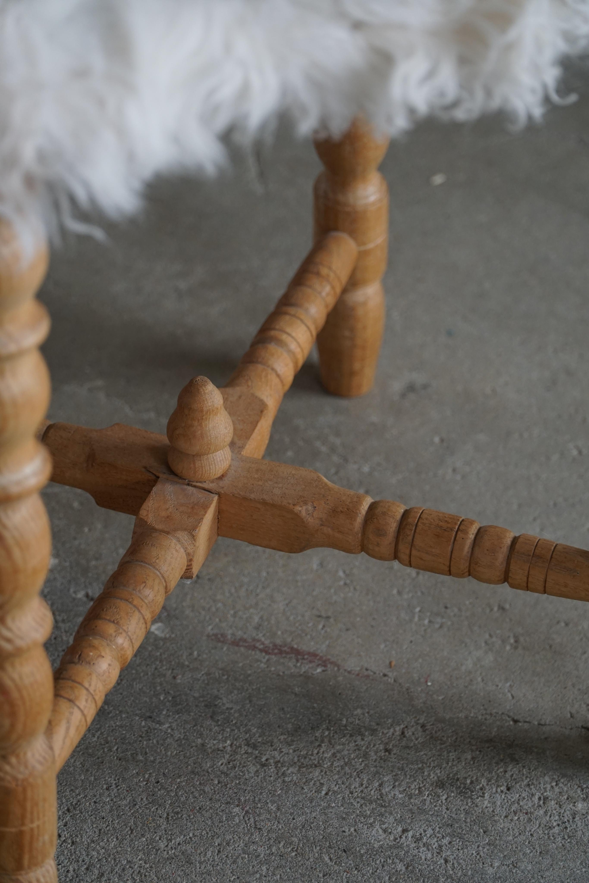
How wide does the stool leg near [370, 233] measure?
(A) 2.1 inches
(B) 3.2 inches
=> A
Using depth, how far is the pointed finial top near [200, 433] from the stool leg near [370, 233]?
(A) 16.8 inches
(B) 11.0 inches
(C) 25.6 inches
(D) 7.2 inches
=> B
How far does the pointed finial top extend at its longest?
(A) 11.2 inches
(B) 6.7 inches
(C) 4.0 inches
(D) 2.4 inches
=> D
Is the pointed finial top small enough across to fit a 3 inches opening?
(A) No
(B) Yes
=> B
